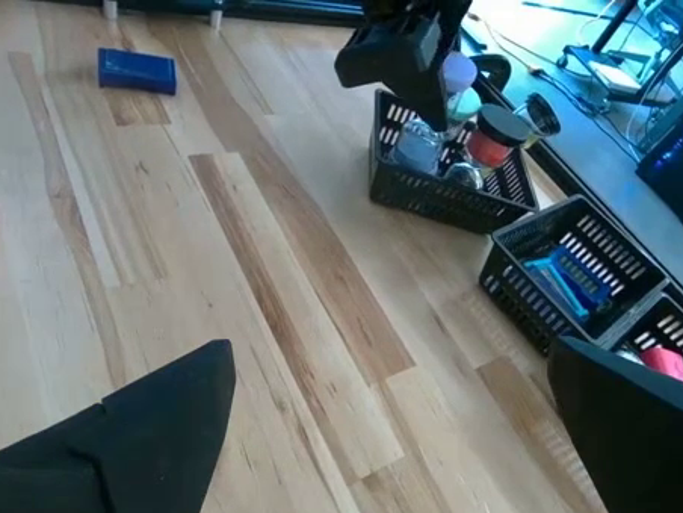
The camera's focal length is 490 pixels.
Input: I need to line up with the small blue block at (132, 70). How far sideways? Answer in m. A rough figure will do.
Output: left: 0.20
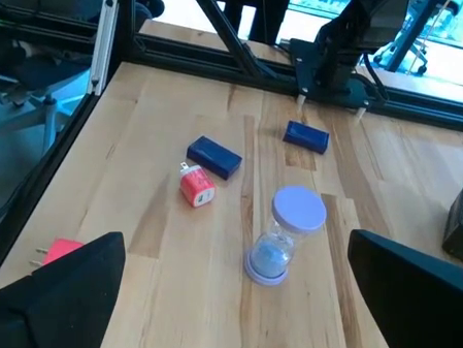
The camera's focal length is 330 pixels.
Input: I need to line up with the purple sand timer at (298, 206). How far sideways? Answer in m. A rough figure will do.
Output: right: 0.06
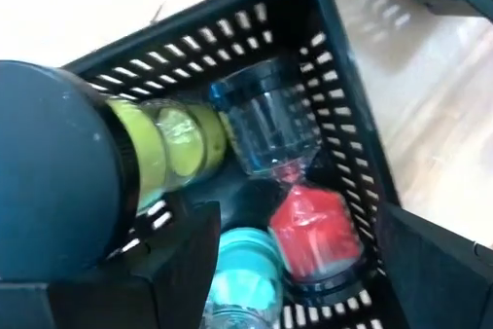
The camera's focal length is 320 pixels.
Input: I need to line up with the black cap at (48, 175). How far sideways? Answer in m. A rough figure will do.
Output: left: 0.06
